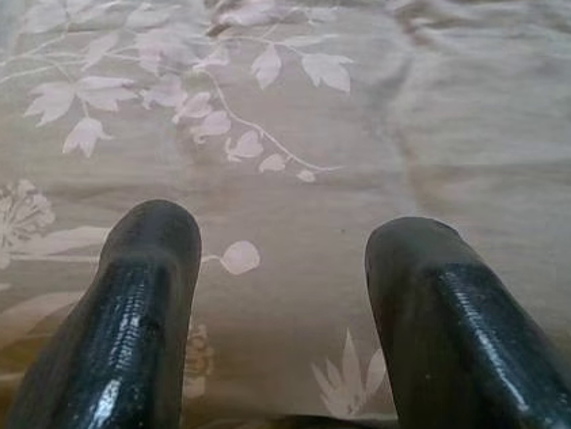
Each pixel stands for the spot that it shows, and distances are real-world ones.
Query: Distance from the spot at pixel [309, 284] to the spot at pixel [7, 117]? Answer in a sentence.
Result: The Euclidean distance from the spot at pixel [7, 117] to the spot at pixel [309, 284] measures 229 millimetres.
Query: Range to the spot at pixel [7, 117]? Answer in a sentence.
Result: The camera sees the spot at pixel [7, 117] at a depth of 350 millimetres.
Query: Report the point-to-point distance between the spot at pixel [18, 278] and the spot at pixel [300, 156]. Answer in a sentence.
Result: A string stretched from the spot at pixel [18, 278] to the spot at pixel [300, 156] would measure 184 millimetres.
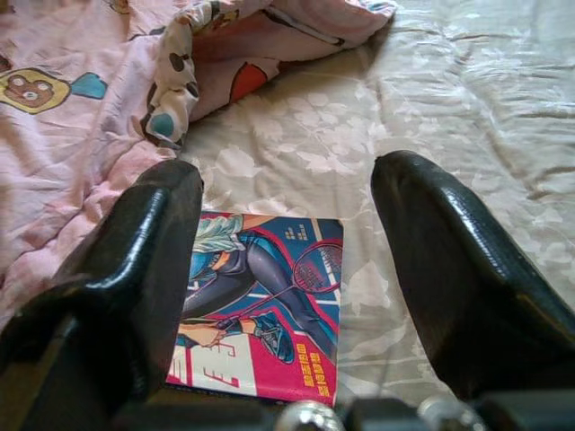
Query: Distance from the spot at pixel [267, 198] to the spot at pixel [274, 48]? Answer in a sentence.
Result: The Euclidean distance from the spot at pixel [274, 48] to the spot at pixel [267, 198] measures 224 millimetres.
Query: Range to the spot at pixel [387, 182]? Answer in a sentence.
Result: The camera sees the spot at pixel [387, 182] at a depth of 91 millimetres.
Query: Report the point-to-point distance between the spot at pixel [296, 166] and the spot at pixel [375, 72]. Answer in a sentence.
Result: A string stretched from the spot at pixel [296, 166] to the spot at pixel [375, 72] would measure 222 millimetres.
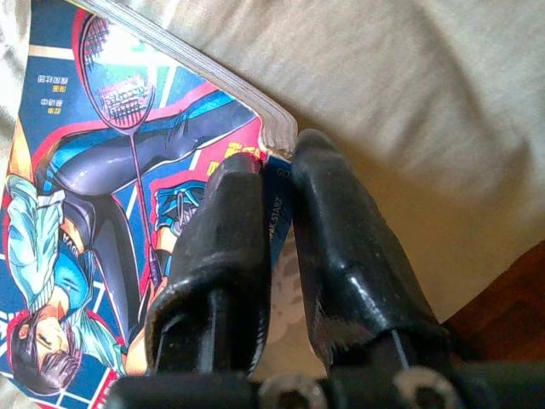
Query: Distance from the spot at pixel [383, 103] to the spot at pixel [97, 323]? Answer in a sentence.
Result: The Euclidean distance from the spot at pixel [97, 323] to the spot at pixel [383, 103] measures 167 millimetres.
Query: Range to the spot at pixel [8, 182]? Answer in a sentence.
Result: The camera sees the spot at pixel [8, 182] at a depth of 178 millimetres.
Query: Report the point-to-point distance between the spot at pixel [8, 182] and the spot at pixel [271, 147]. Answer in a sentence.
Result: A string stretched from the spot at pixel [8, 182] to the spot at pixel [271, 147] would measure 152 millimetres.
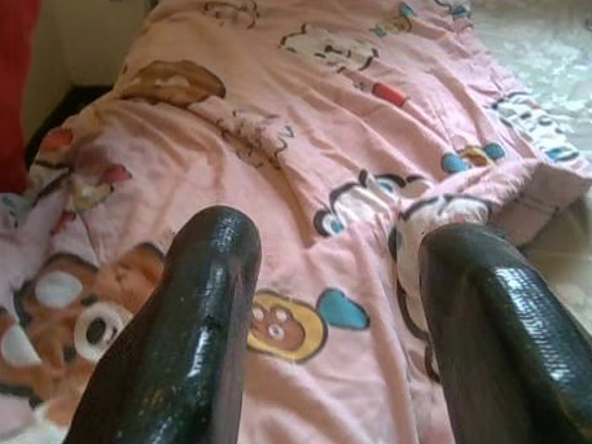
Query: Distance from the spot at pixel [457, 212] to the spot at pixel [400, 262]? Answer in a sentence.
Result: The Euclidean distance from the spot at pixel [400, 262] to the spot at pixel [457, 212] measures 68 millimetres.
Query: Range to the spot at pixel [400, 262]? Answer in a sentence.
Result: The camera sees the spot at pixel [400, 262] at a depth of 476 millimetres.
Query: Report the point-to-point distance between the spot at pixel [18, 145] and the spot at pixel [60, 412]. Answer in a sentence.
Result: A string stretched from the spot at pixel [18, 145] to the spot at pixel [60, 412] would measure 426 millimetres.
